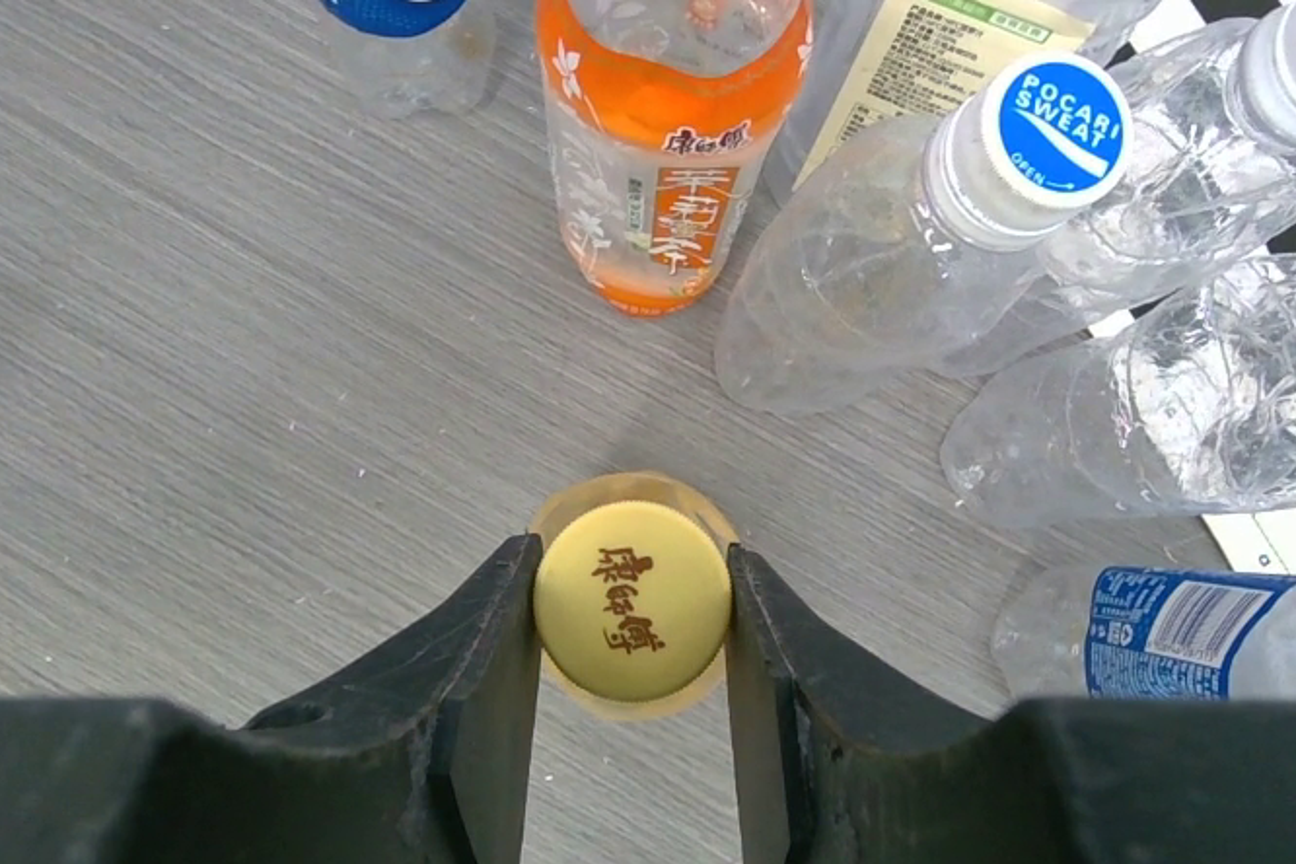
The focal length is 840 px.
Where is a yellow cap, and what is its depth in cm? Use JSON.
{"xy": [631, 594], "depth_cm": 12.7}
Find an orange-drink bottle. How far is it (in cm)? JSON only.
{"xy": [672, 72], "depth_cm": 18.4}
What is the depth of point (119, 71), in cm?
35.4
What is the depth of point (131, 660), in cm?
33.0
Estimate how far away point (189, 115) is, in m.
0.354
